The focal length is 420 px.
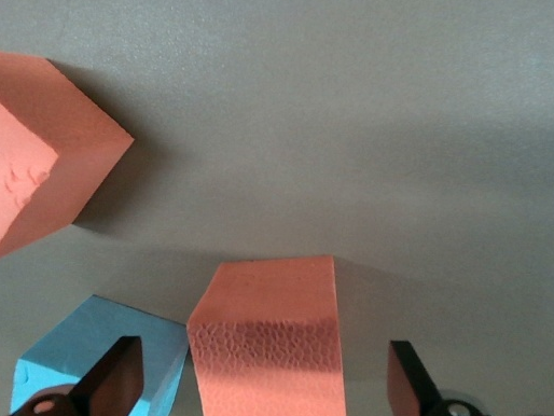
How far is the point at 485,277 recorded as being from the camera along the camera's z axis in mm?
209

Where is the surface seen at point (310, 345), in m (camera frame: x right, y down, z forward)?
(0.013, 0.053, 0.162)

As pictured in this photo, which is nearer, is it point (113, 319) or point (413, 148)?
point (413, 148)

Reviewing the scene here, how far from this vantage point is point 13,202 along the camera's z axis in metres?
0.16

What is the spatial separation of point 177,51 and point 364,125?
9.6 cm

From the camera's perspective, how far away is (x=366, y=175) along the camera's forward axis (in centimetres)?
20.3

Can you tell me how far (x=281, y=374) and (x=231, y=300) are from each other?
38mm

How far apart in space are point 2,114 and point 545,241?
242 mm

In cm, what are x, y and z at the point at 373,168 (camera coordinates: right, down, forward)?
(4.7, -1.9, 20.1)

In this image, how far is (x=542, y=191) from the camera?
0.637 feet

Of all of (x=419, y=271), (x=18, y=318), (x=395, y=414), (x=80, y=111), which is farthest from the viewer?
(x=18, y=318)

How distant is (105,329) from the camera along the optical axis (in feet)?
0.71

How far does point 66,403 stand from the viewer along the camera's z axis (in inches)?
4.29

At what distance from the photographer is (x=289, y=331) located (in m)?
0.16

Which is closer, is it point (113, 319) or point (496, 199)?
point (496, 199)

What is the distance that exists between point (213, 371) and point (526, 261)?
0.523 ft

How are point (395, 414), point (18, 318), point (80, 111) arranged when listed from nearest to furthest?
point (395, 414) → point (80, 111) → point (18, 318)

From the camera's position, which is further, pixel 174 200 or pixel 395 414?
pixel 174 200

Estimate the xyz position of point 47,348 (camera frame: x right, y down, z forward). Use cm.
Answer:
(-10.4, 6.4, 19.4)

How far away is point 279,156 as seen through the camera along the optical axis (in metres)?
0.21

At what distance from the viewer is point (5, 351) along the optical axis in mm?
258

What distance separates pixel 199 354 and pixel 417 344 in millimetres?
121

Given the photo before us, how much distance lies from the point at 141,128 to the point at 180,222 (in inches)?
2.02
